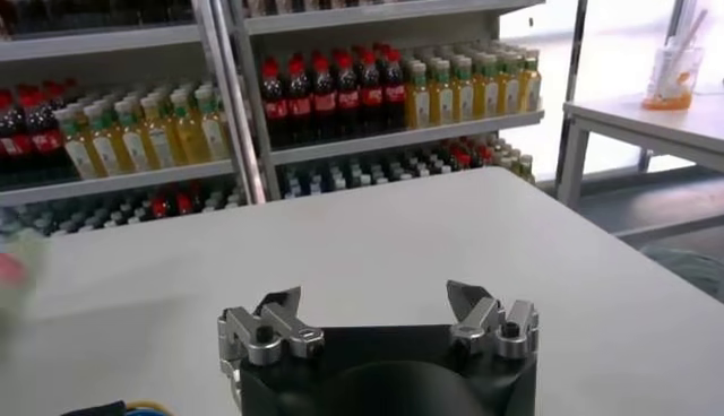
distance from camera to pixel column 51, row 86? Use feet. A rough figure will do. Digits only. 4
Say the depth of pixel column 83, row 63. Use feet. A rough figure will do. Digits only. 4
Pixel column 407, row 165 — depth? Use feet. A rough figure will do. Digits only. 4
